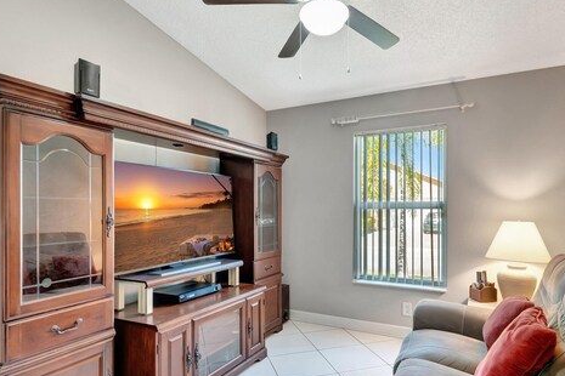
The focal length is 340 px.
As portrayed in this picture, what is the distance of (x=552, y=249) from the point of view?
2606 mm

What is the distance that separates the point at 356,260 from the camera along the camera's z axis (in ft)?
11.6

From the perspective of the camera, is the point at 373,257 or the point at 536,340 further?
the point at 373,257

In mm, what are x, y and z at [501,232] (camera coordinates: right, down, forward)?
(1748, 354, 2511)

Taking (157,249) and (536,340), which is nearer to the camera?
(536,340)

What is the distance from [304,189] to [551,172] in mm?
2342

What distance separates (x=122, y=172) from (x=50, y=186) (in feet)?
1.61

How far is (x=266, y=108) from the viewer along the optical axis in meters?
4.14

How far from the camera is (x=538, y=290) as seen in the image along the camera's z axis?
75.0 inches

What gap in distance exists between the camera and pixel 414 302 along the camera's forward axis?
10.3ft

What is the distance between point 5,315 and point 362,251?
2.85m

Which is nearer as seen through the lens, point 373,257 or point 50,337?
point 50,337

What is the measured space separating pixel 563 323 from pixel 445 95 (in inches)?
93.1

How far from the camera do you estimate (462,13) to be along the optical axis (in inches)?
90.3

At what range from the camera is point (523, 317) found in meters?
1.41

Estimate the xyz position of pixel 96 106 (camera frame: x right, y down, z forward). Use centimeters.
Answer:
(-99, -43, 195)

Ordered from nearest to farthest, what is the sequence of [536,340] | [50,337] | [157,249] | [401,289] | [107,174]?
[536,340]
[50,337]
[107,174]
[157,249]
[401,289]

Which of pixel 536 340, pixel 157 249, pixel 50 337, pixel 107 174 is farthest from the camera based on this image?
pixel 157 249

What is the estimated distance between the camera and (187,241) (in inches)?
108

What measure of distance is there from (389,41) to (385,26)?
64 centimetres

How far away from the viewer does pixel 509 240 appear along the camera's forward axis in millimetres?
2425

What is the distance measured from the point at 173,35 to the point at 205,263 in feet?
6.42

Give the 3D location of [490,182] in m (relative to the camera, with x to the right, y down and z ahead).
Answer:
(1.88, -0.05, 2.88)
